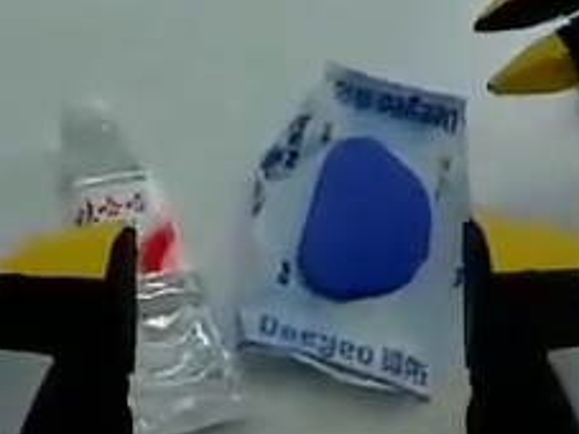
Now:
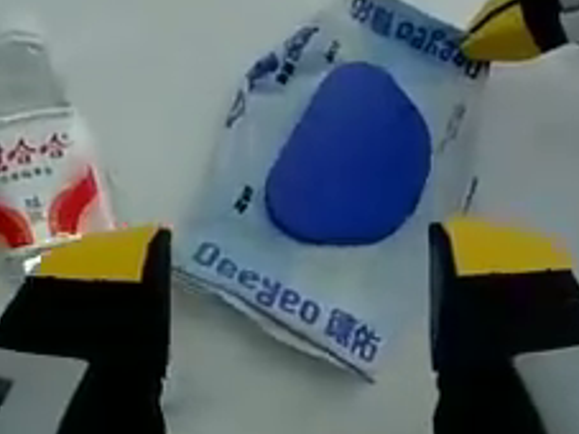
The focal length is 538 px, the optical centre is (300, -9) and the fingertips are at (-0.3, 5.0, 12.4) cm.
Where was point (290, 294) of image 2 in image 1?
[345, 344]
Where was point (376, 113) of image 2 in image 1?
[376, 178]
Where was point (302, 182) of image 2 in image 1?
[327, 247]
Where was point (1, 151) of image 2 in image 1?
[92, 207]
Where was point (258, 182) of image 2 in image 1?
[292, 256]
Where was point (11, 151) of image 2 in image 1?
[101, 206]
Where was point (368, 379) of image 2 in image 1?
[424, 399]
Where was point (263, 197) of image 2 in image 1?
[299, 268]
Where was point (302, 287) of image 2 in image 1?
[353, 336]
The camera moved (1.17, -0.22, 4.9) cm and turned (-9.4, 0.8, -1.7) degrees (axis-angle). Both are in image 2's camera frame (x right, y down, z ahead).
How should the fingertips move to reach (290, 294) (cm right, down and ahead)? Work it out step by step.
Same point in image 1: (345, 344)
Lens distortion: too large to triangulate
Depth by eye ≈ 20.0 cm
Right of the camera ≈ -0.4 cm
Down from the camera ≈ 12.7 cm
From the fingertips = (right, down, depth) − fingertips = (-0.4, 12.7, 20.0) − (-0.3, 5.0, 12.4) = (-0.1, 7.7, 7.6) cm
Between the fingers? no
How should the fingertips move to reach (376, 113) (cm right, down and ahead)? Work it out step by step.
Same point in image 1: (376, 178)
Lens distortion: too large to triangulate
Depth by eye ≈ 28.1 cm
Right of the camera = (x − centre x) × depth / focal length = (376 − 300) × 28.1 / 538 = 4.0 cm
Down from the camera = (y − centre y) × depth / focal length = (113 − (-9)) × 28.1 / 538 = 6.4 cm
From the fingertips = (right, down, depth) − fingertips = (4.0, 6.4, 28.1) − (-0.3, 5.0, 12.4) = (4.3, 1.4, 15.7) cm
Between the fingers? no
